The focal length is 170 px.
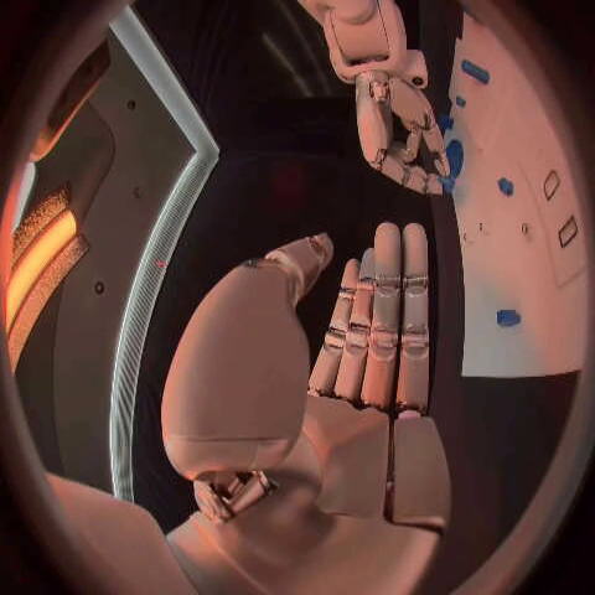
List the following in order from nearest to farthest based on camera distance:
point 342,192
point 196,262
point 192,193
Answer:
point 342,192, point 196,262, point 192,193

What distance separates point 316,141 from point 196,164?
134.3 centimetres

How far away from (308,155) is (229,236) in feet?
2.22

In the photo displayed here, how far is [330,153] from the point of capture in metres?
0.91

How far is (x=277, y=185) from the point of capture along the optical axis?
3.239ft

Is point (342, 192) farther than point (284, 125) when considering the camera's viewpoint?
No

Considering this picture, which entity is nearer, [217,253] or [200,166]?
[217,253]

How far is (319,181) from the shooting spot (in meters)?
0.87

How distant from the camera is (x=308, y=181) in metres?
0.90

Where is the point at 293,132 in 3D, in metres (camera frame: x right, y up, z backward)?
(-0.057, 1.085, -1.115)

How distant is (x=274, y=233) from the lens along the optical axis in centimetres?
86.5

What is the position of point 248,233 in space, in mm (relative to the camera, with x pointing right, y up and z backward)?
(-305, 303, -934)

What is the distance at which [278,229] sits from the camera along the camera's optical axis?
0.86 m

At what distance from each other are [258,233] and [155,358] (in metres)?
1.06

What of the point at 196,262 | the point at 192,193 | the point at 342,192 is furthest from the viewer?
the point at 192,193

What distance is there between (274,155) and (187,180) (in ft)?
3.18

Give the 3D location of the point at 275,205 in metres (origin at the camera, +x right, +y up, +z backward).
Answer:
(-0.145, 0.439, -0.930)

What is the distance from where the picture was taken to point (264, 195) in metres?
1.00

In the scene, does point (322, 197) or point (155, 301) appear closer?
point (322, 197)

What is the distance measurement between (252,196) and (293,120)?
71.7 centimetres

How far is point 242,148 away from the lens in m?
1.38

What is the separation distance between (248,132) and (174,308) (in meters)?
1.50

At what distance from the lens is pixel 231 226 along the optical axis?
101.6 centimetres
